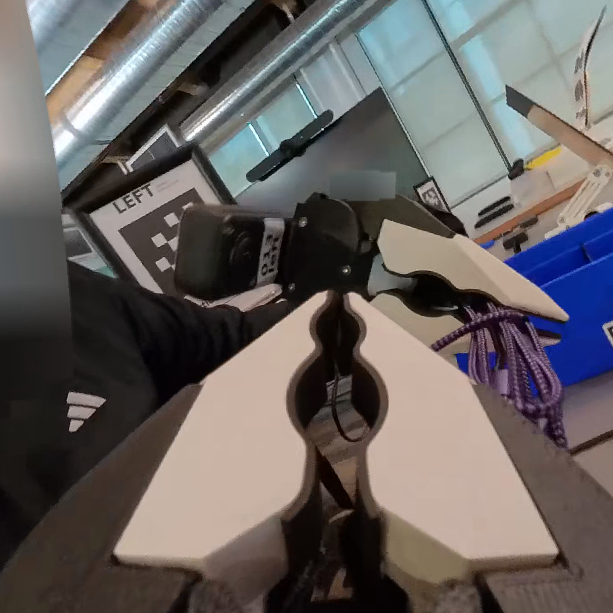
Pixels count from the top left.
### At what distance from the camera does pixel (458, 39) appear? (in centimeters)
Its depth is about 458.4 centimeters.

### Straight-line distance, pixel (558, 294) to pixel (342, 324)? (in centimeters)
33.8 centimeters or so.

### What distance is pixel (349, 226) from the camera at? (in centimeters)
Roughly 26.0 centimeters from the viewpoint.

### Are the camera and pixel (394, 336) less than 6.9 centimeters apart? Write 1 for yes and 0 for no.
0

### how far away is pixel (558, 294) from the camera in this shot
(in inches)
The depth is 15.4 inches.

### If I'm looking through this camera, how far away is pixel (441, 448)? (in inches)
Around 3.0 inches.

